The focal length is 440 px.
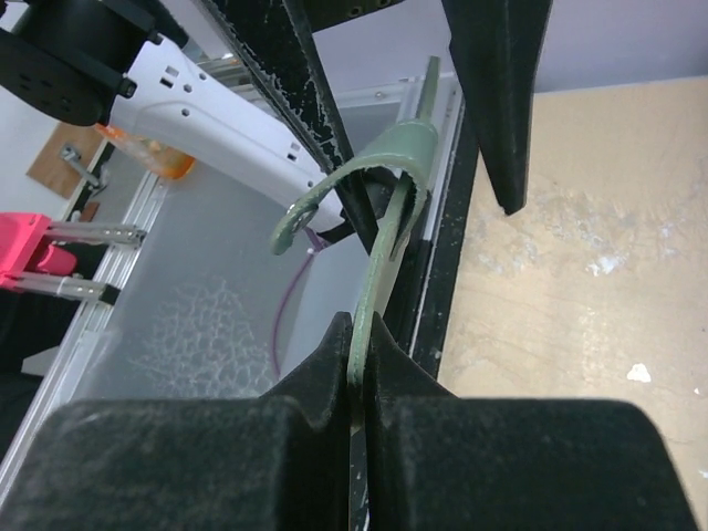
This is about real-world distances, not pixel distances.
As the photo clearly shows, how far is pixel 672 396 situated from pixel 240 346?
0.466 metres

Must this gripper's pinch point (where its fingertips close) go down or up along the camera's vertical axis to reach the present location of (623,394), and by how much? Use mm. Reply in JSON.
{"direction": "down", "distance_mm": 93}

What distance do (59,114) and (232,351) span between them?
34.5 centimetres

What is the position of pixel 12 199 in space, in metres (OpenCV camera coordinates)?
(-1.736, -0.356, 2.135)

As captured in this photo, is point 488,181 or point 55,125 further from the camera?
point 55,125

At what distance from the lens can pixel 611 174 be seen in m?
0.467

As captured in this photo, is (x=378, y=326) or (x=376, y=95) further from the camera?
(x=376, y=95)

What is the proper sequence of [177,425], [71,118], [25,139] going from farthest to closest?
1. [25,139]
2. [71,118]
3. [177,425]

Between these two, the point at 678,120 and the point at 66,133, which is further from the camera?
the point at 66,133

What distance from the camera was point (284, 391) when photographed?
0.081 m

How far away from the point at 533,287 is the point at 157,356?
0.508 meters

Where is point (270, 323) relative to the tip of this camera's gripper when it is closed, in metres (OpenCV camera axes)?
(-0.116, 0.051, 0.410)

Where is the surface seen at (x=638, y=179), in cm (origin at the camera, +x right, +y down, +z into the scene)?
(29.2, -9.6, 45.3)

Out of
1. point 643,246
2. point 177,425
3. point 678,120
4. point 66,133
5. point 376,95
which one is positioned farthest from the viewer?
point 66,133

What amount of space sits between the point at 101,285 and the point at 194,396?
0.281 metres

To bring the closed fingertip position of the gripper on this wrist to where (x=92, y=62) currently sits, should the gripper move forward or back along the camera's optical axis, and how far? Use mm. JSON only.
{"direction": "forward", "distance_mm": 125}

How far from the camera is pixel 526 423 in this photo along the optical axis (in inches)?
1.31

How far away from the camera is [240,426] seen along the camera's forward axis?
0.109ft

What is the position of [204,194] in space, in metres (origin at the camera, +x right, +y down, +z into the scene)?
(-0.264, -0.129, 0.726)

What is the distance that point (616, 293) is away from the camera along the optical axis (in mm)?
415

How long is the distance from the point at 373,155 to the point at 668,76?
0.568m

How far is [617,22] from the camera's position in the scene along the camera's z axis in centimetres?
47.9

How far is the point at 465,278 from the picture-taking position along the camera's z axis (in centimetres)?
48.6

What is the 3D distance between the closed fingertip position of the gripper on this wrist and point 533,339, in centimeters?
33.3

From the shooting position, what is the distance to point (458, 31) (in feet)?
0.357

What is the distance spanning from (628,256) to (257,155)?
365 millimetres

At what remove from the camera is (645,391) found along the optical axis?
1.226 feet
